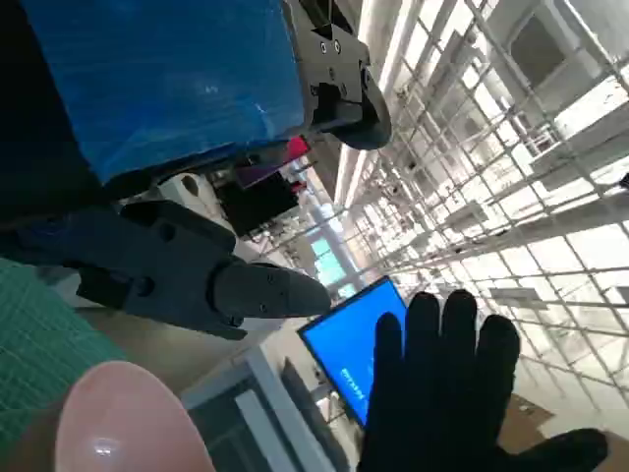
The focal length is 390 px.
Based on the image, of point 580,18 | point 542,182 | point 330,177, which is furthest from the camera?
point 330,177

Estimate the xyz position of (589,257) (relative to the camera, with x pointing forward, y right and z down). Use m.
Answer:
(3.052, 2.207, 0.149)

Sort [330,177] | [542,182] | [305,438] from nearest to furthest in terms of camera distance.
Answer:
[305,438], [542,182], [330,177]

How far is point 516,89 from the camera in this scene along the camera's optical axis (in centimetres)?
286.9

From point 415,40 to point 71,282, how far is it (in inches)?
146.67

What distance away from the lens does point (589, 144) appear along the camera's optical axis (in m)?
2.518

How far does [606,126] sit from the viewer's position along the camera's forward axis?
2.333m

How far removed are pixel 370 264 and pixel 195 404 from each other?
178.22 inches

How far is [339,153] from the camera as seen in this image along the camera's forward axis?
4.893 m

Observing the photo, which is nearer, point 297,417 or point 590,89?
point 297,417

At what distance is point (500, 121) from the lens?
10.515 ft

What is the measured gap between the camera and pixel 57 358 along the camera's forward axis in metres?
0.386

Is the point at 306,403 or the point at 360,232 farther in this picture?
the point at 360,232

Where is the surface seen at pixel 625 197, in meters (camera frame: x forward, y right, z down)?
(2.400, 1.965, -0.260)

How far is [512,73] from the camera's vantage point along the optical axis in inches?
111.57

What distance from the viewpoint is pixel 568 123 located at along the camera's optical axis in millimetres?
2599

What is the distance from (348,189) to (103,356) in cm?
483.5

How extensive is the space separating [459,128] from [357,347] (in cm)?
328.4

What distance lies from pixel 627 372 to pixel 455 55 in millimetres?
3082

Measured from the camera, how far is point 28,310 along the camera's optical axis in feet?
1.257

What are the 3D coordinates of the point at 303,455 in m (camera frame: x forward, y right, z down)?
(1.003, -0.026, 0.569)

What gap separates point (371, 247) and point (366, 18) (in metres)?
2.875

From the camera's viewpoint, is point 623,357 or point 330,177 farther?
point 330,177
